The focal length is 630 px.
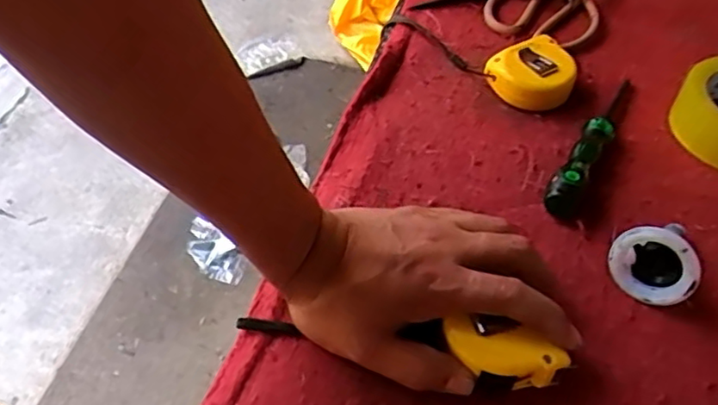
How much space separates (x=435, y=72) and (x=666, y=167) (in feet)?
0.693

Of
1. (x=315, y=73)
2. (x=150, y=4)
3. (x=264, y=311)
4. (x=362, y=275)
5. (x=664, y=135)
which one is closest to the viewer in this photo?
(x=150, y=4)

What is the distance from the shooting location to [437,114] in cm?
54.4

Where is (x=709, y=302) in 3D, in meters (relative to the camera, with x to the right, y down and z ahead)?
(0.236, 0.068, 0.427)

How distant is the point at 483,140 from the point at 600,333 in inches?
7.25

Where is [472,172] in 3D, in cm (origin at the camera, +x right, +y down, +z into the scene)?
(9.0, -2.3, 50.2)

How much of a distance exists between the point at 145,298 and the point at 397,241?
1.104 meters

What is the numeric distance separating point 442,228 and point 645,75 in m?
0.309

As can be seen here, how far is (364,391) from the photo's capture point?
38.2 cm

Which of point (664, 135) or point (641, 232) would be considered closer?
point (641, 232)

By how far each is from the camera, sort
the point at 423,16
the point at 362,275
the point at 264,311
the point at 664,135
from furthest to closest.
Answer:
the point at 423,16, the point at 664,135, the point at 264,311, the point at 362,275

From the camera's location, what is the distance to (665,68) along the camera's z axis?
1.929ft

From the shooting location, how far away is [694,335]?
41.3 centimetres

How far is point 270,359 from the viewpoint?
393 mm

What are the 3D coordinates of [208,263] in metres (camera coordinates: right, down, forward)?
(-0.335, 0.136, 1.418)

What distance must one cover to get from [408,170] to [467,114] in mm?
87

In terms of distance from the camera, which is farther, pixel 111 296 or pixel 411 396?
pixel 111 296

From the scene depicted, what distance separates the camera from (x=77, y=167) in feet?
5.249

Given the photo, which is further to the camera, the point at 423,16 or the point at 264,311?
the point at 423,16

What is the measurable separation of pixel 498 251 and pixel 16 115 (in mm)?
1698

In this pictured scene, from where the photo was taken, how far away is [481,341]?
1.229ft

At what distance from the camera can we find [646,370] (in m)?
0.395

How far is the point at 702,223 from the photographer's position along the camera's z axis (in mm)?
471
